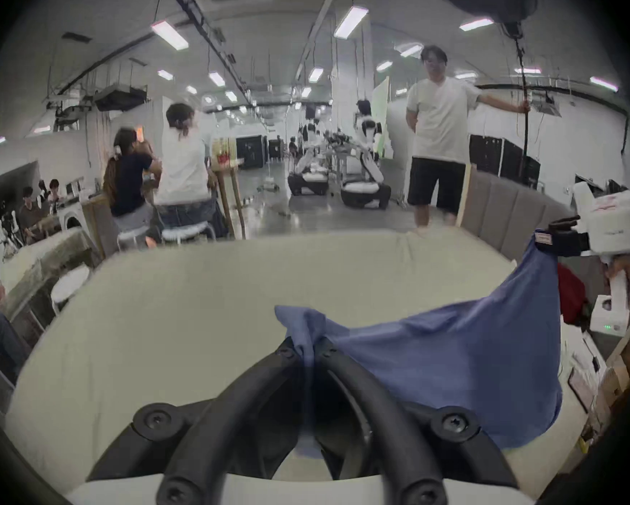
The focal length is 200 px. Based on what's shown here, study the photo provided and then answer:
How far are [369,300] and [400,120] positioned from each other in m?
3.180

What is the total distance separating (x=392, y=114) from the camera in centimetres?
277.7

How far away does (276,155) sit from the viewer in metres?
6.737

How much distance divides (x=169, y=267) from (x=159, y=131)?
252.73 inches

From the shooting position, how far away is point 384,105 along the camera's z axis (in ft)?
8.806

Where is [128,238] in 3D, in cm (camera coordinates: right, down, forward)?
(-126.7, -9.4, 100.7)

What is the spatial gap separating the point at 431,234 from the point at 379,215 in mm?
1713

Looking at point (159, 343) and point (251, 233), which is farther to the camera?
point (251, 233)

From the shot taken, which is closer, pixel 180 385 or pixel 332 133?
pixel 180 385

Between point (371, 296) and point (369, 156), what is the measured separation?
8.510ft

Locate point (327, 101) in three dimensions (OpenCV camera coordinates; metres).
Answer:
(0.515, -5.226, 5.884)

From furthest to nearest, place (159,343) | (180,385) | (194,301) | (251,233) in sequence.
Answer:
(251,233), (194,301), (159,343), (180,385)

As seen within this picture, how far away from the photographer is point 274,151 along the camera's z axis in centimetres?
666.4

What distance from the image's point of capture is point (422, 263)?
2.294 feet

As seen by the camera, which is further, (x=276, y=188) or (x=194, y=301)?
(x=276, y=188)

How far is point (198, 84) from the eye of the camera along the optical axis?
4.609m

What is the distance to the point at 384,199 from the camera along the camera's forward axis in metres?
2.714

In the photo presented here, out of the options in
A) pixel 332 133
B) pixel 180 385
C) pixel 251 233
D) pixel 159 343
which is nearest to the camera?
pixel 180 385

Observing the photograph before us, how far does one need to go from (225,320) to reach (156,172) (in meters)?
1.284

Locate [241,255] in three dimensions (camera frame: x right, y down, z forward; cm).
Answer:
(-27.8, 1.2, 74.0)

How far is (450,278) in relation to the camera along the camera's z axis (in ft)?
1.994

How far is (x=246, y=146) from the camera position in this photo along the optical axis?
643.7 centimetres

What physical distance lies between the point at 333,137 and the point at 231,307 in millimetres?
2754
